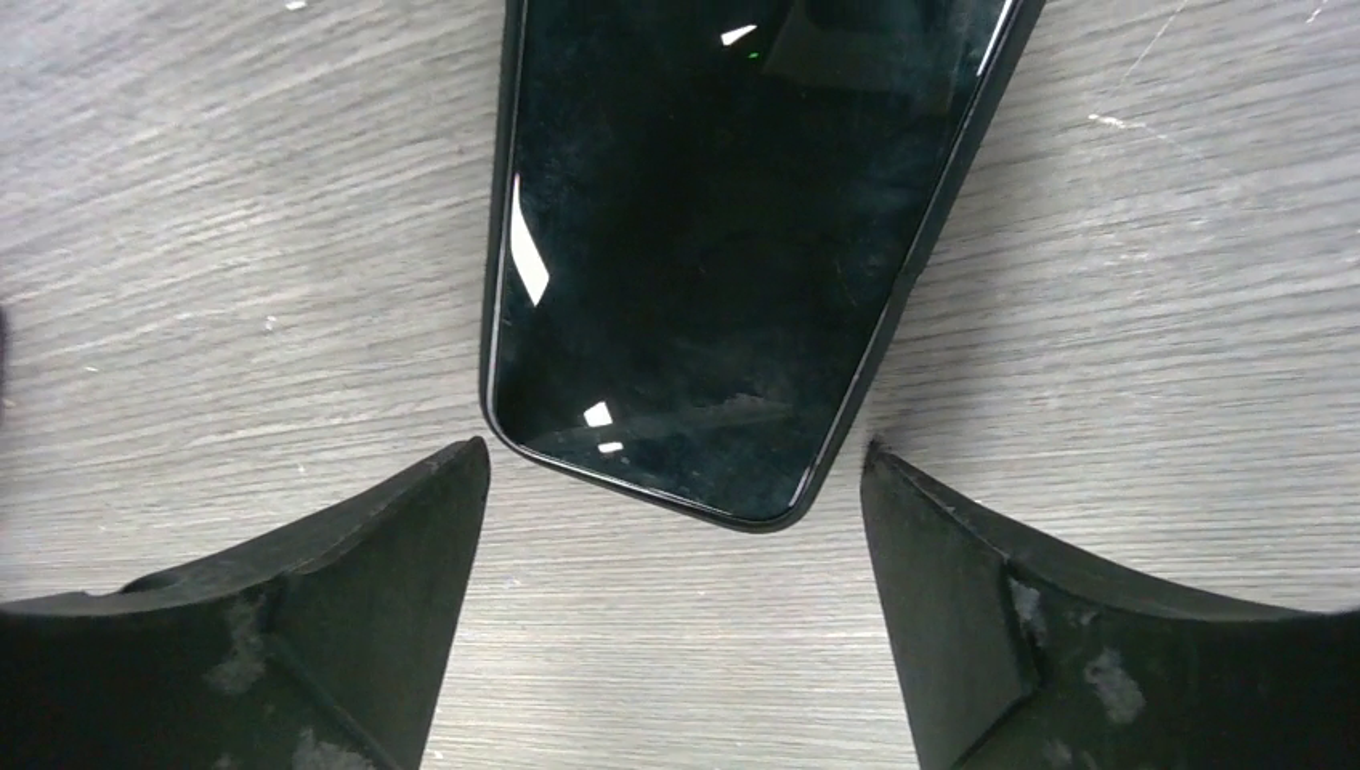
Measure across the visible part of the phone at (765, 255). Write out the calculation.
Real span ≈ 8.0 cm
Opposite edges: (491, 236), (923, 267)
Span in pixels = √((923 - 491)² + (267 - 236)²) = 433 px
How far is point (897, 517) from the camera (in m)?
0.126
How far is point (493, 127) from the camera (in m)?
0.133
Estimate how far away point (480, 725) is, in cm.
25.1
